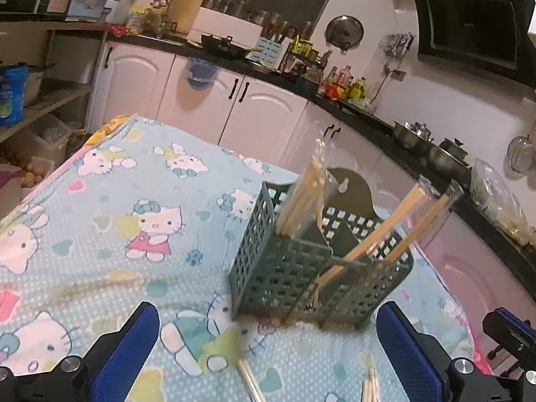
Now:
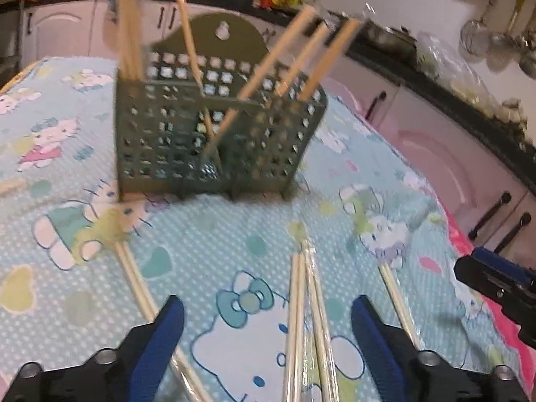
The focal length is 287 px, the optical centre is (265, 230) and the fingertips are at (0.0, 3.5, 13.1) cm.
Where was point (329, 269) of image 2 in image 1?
[386, 392]
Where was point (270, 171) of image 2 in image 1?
[354, 310]
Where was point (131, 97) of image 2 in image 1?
[275, 246]
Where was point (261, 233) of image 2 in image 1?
[343, 361]
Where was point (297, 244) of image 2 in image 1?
[366, 371]
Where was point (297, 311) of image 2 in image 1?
out of view
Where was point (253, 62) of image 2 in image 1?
[359, 215]
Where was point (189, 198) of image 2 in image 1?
[290, 324]
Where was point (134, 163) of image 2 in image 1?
[257, 294]
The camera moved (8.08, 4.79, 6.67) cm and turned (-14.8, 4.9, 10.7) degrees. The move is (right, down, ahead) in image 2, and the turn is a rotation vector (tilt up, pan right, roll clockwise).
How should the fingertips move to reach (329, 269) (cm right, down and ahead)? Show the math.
In image 1: (386, 392)
Lens distortion: too large to triangulate
Estimated depth ≈ 24.3 cm
Right of the camera = (x − centre x) × depth ÷ focal length = (329 − 265) × 24.3 ÷ 287 = 5.4 cm
Down from the camera = (y − centre y) × depth ÷ focal length = (269 − 230) × 24.3 ÷ 287 = 3.3 cm
From the fingertips = (right, down, depth) − fingertips = (5.4, 3.3, 24.3) − (0.0, 3.5, 13.1) = (5.4, -0.2, 11.2) cm
Between the fingers? no
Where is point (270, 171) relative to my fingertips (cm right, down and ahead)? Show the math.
In image 1: (354, 310)
Lens distortion: too large to triangulate
Estimated depth ≈ 27.8 cm
Right of the camera ≈ 0.4 cm
Down from the camera ≈ -5.9 cm
From the fingertips = (right, down, depth) − fingertips = (0.4, -5.9, 27.8) − (0.0, 3.5, 13.1) = (0.4, -9.4, 14.7) cm
Between the fingers? no
